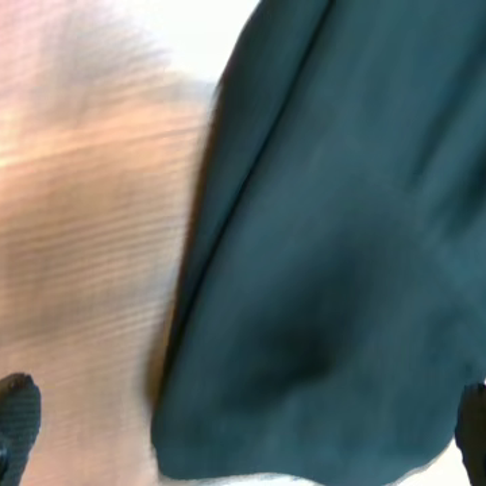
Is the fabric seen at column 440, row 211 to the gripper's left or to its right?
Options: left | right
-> right
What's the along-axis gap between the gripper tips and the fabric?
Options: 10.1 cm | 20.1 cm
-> 10.1 cm
